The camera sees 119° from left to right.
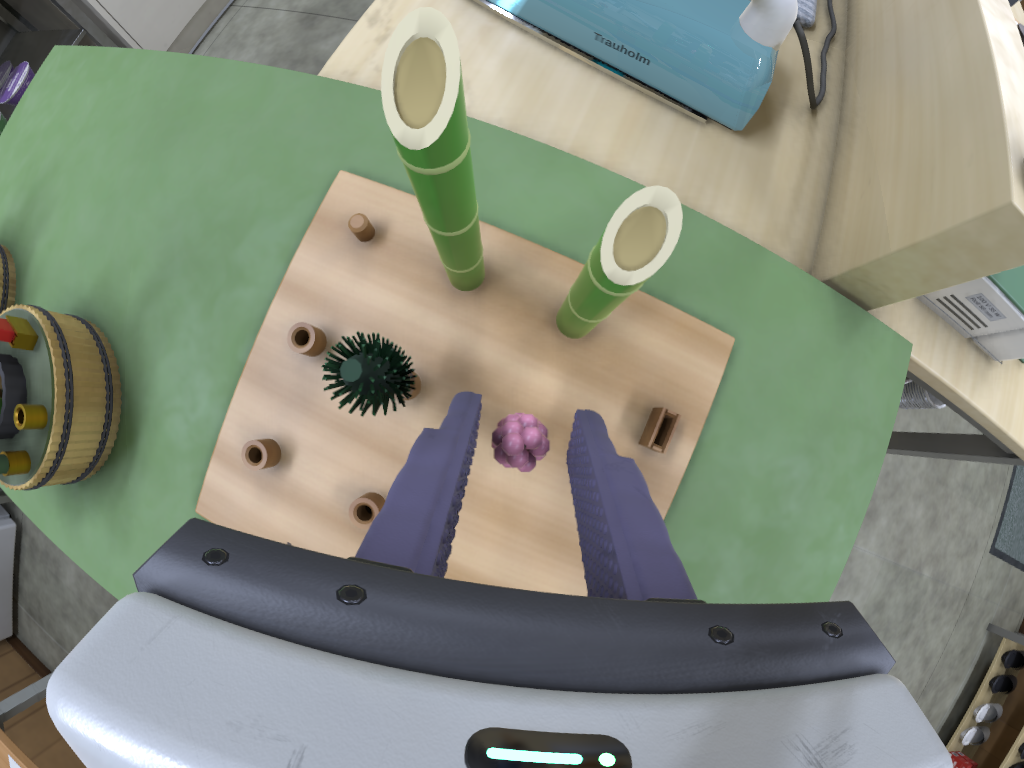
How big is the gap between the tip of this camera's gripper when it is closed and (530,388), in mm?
80

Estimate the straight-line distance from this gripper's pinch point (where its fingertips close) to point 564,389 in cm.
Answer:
8.4

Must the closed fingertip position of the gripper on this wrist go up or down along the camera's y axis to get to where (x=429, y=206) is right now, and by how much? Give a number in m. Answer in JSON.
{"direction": "up", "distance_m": 0.081}

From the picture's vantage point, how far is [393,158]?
300 mm

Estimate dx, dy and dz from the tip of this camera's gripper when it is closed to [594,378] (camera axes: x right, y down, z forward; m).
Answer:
(0.043, -0.022, 0.079)

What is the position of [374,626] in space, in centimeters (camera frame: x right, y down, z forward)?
(-1.9, 3.4, 6.2)

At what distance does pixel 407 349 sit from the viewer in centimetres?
28.5

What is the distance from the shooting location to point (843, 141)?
1.068 feet

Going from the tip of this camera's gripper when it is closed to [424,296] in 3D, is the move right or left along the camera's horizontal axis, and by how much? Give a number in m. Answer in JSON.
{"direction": "left", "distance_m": 0.058}

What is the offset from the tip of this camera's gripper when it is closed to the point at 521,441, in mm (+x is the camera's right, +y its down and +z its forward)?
(-2, 4, -17)

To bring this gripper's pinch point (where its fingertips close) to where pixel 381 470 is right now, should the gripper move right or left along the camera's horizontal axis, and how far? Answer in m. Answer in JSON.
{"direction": "left", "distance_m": 0.083}

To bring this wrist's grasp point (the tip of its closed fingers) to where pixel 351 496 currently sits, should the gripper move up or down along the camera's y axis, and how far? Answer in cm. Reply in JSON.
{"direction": "down", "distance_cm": 4.9}

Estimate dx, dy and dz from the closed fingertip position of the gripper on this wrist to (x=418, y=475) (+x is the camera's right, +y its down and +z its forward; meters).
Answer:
(-0.030, 0.006, -0.080)

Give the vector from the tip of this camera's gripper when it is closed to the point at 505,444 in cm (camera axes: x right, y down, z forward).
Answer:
(-0.8, 0.5, -1.8)

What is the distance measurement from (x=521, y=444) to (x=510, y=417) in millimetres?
23

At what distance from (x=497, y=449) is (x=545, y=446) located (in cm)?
2.0

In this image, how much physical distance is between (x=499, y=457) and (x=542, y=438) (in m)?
0.019

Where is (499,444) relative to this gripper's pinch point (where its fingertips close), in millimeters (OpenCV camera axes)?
(-11, 6, -7)

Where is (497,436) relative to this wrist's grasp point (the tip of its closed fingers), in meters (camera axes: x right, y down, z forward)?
(-0.012, 0.003, -0.004)

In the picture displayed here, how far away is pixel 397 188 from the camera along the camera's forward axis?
299 millimetres
